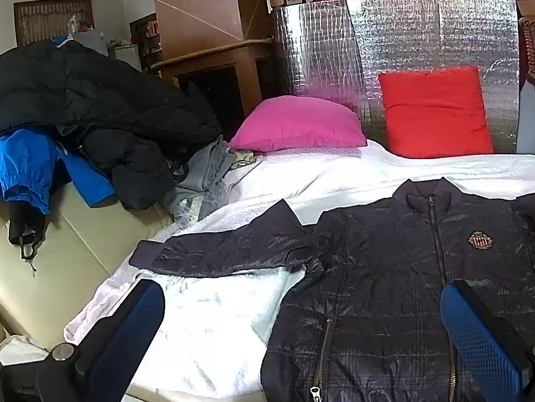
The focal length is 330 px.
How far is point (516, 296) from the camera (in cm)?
41.6
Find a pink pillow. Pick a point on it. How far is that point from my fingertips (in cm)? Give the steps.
Where the fingertips would meet: pixel (299, 268), depth ≈ 13.1 cm
Pink pillow: pixel (288, 121), depth ≈ 96.6 cm
Forward = object depth - fingertip depth = 96.6 - 13.1 = 83.5 cm
Right of the fingertips ≈ -3.4 cm
Down from the fingertips ≈ -22.0 cm
Straight-line distance = √(forward² + right² + down²) = √(83.5² + (-3.4)² + (-22.0)²) = 86.4 cm
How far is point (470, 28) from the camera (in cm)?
108.6
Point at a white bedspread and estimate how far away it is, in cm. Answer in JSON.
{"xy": [209, 347], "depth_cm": 46.0}
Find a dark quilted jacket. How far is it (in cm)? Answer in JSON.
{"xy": [368, 387], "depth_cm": 34.1}
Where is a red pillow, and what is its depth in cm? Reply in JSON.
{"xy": [433, 112], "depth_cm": 115.4}
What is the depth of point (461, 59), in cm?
116.2
